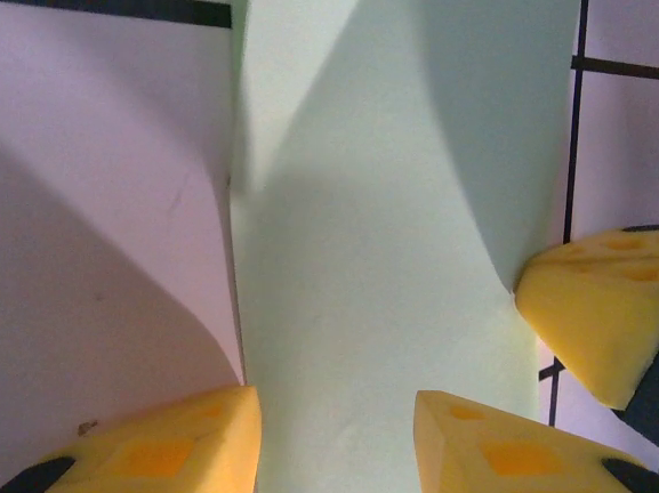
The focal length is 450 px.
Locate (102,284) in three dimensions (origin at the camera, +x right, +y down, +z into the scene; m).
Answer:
(-0.038, 0.006, 0.074)

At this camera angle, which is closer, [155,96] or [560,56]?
[155,96]

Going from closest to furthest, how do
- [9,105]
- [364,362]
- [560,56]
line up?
[9,105], [364,362], [560,56]

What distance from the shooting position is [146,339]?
3.13 inches

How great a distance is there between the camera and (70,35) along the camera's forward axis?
0.07m

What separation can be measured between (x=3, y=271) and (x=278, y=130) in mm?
51

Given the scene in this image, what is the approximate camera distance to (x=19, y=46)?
0.06 meters

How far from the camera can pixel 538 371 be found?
0.15 m

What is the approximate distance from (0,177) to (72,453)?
4.2 cm

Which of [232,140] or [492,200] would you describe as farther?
[492,200]

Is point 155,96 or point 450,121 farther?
point 450,121

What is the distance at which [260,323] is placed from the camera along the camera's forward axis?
9.1 centimetres

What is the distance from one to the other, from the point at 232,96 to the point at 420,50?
4.7 cm

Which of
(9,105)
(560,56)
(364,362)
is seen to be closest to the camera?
(9,105)

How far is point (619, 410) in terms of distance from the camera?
111 millimetres

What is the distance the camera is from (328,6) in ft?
0.29

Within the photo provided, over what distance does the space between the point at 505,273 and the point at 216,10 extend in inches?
3.99

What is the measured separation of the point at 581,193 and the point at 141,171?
13.4 cm

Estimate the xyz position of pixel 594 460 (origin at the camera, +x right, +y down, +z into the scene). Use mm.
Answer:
(38, 30, 63)

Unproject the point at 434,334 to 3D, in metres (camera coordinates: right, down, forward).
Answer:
(0.028, 0.023, 0.119)

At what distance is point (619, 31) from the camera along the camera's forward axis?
0.469 ft

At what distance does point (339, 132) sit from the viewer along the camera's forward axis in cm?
9.4

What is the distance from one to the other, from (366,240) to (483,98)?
0.05 meters
